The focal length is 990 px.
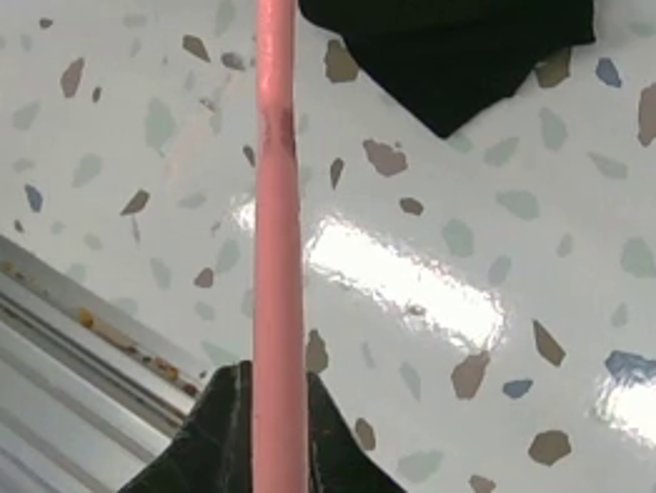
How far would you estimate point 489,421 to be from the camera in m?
0.376

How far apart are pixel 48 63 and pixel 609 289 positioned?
0.947 feet

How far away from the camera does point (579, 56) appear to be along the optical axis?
0.359 meters

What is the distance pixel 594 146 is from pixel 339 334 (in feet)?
0.412

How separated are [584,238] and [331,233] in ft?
0.337

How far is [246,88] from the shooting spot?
426 millimetres

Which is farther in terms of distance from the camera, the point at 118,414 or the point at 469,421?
the point at 118,414

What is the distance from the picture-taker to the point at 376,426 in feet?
1.309

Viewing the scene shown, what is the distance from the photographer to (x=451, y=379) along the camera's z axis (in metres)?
0.384

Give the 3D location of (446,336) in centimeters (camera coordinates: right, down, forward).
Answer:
(4.6, 3.5, 38.4)

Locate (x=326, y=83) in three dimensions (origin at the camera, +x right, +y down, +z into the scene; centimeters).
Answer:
(-0.1, -6.7, 40.7)

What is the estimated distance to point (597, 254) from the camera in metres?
0.357

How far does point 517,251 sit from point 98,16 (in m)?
0.230

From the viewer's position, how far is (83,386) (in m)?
0.472

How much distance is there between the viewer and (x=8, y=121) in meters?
0.494

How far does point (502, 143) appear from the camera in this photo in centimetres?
37.3

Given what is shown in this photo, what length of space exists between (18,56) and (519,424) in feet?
0.995

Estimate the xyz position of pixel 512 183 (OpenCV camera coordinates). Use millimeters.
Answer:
(68, -23, 371)

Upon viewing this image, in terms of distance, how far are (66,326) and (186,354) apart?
74 millimetres
